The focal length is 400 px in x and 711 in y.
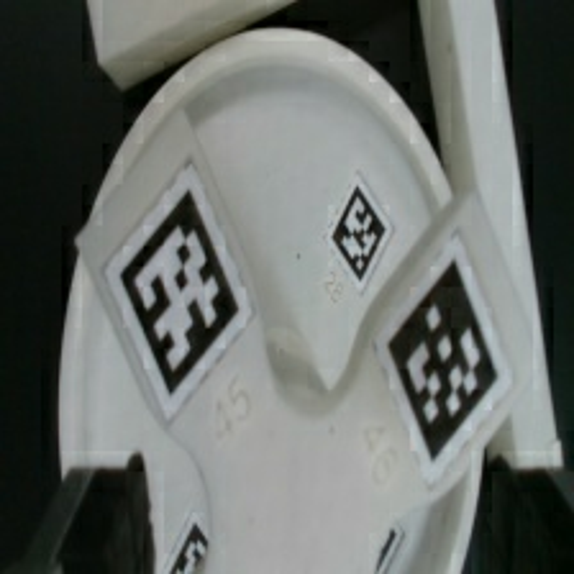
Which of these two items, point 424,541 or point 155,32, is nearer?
point 155,32

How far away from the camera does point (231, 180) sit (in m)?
0.20

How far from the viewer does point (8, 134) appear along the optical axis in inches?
7.69

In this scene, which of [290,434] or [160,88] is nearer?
[290,434]

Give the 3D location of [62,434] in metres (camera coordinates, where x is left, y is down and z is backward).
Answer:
(0.105, 0.039, -0.186)

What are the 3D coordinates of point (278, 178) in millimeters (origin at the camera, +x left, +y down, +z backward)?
(7, -29, -201)

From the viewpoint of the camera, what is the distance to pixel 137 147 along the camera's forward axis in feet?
0.60

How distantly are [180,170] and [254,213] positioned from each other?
11.1cm

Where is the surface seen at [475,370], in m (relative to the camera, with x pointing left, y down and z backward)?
(-0.044, 0.012, -0.098)

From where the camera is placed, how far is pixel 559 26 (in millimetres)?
212

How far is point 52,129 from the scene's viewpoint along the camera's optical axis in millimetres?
196

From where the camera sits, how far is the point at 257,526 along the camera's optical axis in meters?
0.10

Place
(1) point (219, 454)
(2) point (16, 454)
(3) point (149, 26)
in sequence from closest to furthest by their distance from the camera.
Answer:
(1) point (219, 454), (3) point (149, 26), (2) point (16, 454)

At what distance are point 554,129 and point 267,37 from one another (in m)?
0.15

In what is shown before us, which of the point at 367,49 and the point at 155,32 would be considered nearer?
the point at 155,32

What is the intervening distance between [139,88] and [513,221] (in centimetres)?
17.9

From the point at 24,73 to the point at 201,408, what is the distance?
16.4cm

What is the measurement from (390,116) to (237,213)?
0.261ft

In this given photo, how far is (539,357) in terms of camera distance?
0.19 m

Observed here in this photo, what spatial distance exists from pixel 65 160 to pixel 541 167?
0.24m

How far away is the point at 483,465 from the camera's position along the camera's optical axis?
215 millimetres

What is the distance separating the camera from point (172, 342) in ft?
0.30

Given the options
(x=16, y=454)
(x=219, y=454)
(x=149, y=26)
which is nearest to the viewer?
(x=219, y=454)
